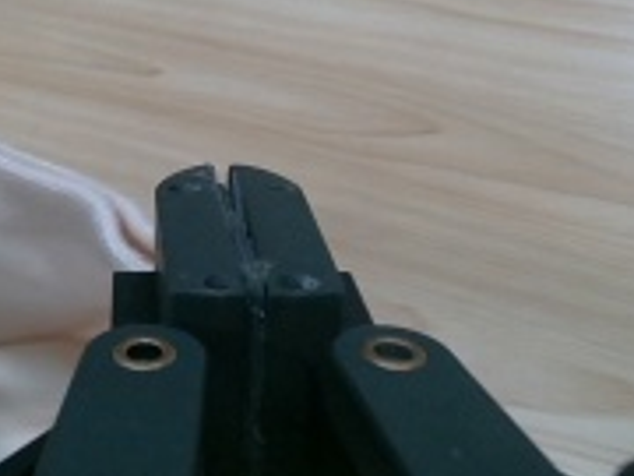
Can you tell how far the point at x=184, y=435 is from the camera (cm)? The depth is 6.2 centimeters.
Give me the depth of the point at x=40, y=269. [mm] Around 190 millimeters.
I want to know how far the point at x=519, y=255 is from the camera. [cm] Close to 21.3 centimeters.
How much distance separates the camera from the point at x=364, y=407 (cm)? Roughly 6.9 centimeters.
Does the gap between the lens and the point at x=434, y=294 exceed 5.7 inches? Yes
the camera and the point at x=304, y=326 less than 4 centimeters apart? No
